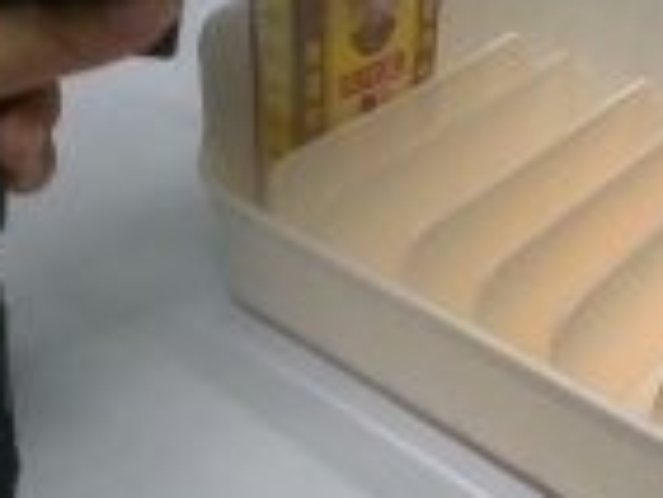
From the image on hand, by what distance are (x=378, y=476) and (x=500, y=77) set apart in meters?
0.153

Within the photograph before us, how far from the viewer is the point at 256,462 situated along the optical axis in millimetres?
290

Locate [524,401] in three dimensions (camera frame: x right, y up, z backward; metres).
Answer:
(0.048, -0.039, -0.256)

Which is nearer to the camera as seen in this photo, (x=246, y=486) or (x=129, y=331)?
(x=246, y=486)

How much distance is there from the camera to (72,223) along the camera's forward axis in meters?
0.388

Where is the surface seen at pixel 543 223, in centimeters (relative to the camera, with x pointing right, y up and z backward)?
(6.3, 0.7, -30.6)

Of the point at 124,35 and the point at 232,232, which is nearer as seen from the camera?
the point at 124,35

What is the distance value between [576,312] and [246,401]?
0.108 meters

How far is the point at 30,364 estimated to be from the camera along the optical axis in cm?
32.3

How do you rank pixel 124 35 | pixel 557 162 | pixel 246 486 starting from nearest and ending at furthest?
pixel 124 35, pixel 246 486, pixel 557 162

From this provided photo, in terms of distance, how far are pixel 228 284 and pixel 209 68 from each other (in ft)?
0.235

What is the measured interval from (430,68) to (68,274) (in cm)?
14.4

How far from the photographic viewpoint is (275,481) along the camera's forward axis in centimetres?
28.3

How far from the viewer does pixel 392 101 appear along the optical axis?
0.331 metres

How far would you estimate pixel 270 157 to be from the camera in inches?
12.55

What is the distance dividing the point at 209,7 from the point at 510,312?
0.334 metres

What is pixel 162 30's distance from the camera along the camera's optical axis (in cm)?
25.5

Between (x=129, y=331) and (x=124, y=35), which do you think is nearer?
(x=124, y=35)

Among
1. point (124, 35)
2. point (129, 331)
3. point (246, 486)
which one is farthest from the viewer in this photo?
point (129, 331)

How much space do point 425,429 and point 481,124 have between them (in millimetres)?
101

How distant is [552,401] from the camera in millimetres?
247

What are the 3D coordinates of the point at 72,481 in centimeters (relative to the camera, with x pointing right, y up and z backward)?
(-7.2, -6.5, -28.3)

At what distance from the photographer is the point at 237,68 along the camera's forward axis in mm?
324
